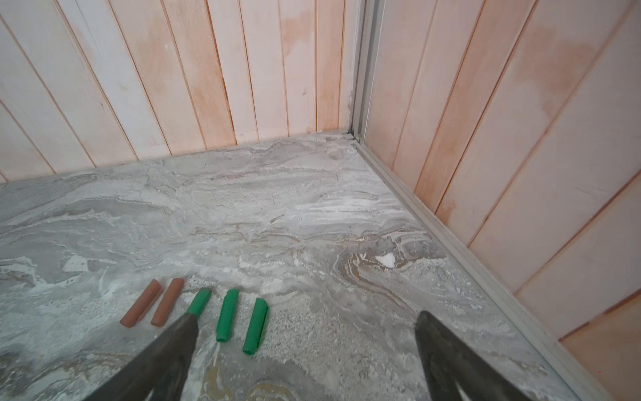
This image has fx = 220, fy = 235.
The gripper needs to line up with the aluminium rail seen at [451, 236]; what side-to-side move does that take?
A: left 18.9cm
B: right 18.9cm
B
Is the aluminium rail seen at [451, 236] still farther away than 9cm along the line the tool tip is pointing?
A: No
B: Yes
B
